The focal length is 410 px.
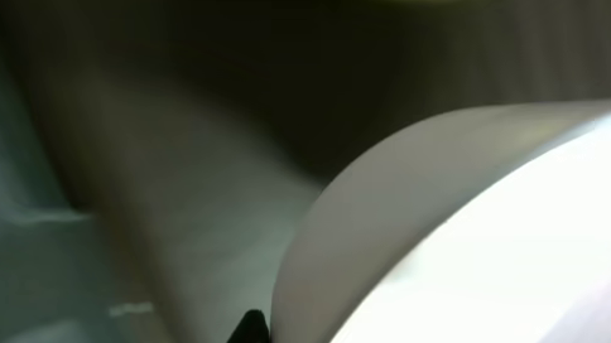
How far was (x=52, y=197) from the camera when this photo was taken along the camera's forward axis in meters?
0.189

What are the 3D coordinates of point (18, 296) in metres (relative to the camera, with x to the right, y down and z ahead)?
(-0.146, 0.064, 0.194)

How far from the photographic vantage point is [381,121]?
0.208m

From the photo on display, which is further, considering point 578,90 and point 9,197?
point 578,90

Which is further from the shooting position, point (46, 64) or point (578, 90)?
point (578, 90)

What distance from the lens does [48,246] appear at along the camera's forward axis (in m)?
0.191

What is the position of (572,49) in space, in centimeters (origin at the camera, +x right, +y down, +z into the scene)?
(13.0, -6.0, 21.2)

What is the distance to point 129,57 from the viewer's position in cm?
19.1

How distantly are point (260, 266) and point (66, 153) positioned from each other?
0.364 feet

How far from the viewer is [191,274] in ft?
0.687

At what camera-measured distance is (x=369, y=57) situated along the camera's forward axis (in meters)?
0.203

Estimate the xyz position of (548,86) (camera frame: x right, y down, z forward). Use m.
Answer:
(0.120, -0.042, 0.214)

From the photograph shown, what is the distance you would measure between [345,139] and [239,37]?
0.071 metres

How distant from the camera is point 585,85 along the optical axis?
215 mm

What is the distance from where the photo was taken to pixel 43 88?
0.601 feet

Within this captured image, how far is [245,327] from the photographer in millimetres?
81

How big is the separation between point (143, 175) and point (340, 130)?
0.101 meters

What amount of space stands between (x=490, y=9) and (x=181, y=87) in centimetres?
15.3

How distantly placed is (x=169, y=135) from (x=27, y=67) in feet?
0.233

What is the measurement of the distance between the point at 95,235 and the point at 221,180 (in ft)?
0.222

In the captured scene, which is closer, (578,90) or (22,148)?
(22,148)
